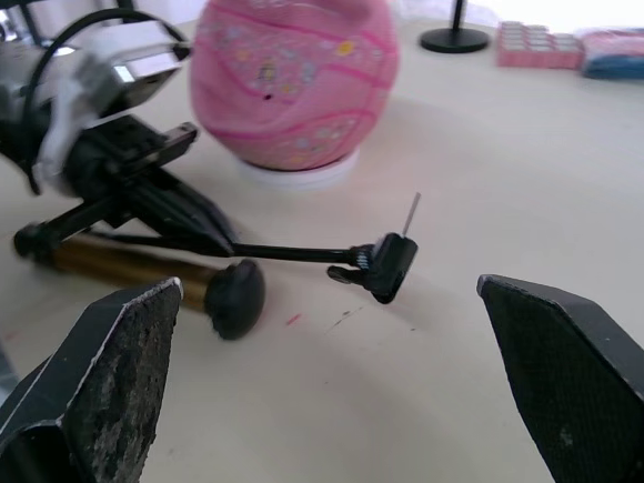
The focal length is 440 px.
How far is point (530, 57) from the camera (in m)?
0.550
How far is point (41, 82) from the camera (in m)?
0.237
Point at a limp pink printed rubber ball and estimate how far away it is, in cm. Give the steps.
Position in the image: (292, 77)
Endpoints: (191, 85), (392, 85)
Size in pixels = 392 - 191 = 201 px
True size ≈ 16.0 cm
Distance = focal length · true size / size in pixels = 440 · 16.0 / 201 = 35.0 cm
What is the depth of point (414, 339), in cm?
24.7
